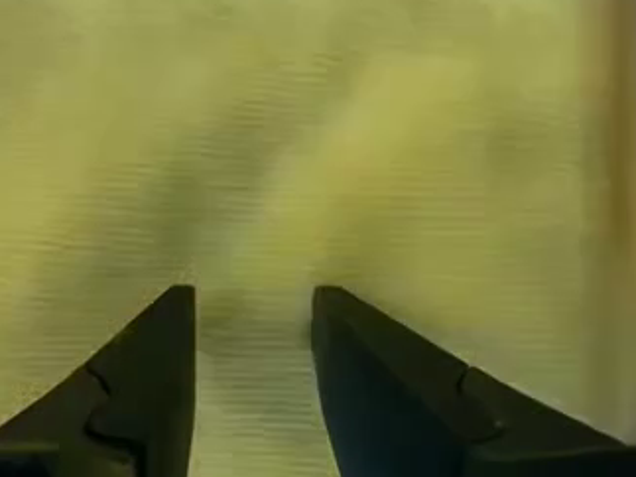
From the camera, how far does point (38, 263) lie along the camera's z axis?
12.0cm

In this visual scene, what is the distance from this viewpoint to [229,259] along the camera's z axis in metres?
0.124

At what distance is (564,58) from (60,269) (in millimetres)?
108

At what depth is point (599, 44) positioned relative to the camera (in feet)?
0.443

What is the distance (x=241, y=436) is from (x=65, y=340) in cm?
3.9

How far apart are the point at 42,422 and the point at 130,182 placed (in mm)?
71

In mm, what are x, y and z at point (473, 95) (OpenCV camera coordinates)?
(30, -28, 131)

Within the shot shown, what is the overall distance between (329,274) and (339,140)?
26 mm

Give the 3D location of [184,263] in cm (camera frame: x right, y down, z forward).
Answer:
(-2.6, 0.5, 12.3)

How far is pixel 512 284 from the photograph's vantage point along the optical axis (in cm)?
13.2

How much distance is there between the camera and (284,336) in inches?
4.88

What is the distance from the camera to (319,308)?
103 mm

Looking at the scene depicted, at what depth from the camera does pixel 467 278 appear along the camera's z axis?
0.426ft

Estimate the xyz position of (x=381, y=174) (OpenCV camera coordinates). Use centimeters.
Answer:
(1.2, -1.3, 12.7)

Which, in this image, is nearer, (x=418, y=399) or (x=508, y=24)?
(x=418, y=399)

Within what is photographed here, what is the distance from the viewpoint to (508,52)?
0.133 metres

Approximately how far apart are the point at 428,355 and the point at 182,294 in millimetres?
38

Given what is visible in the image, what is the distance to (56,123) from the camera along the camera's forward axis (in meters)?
0.123

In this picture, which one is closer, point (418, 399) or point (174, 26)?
point (418, 399)

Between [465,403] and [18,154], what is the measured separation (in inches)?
3.83

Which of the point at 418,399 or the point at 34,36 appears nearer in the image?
the point at 418,399
